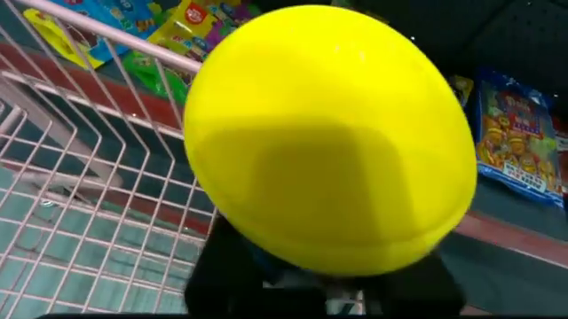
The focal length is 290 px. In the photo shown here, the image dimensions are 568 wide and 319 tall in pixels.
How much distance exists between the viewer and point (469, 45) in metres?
0.517

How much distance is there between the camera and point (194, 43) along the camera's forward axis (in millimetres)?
441

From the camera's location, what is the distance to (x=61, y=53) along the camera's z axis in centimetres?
39.0

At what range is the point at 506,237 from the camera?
453 mm

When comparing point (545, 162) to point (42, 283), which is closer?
point (545, 162)

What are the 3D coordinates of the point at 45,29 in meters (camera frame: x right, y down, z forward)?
(-0.306, -0.173, 0.384)

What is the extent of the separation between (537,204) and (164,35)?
25.17 inches

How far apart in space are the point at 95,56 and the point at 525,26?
65.8cm

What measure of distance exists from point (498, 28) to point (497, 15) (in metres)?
0.026

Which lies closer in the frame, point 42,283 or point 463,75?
point 463,75

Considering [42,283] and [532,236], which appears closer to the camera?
[532,236]

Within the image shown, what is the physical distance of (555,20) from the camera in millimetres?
453

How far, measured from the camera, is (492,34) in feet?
1.607

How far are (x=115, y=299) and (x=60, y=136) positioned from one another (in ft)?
1.751

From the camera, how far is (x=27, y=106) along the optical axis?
307 mm

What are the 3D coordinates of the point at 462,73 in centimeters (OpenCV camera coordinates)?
(36.0, -17.3, 56.6)

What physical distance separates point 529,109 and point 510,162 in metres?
0.146

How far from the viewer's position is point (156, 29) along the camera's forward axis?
44.0 centimetres

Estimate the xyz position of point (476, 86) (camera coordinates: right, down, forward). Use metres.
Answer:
(0.354, -0.135, 0.519)

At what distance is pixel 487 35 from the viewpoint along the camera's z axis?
1.623 feet

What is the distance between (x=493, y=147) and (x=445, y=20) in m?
0.227
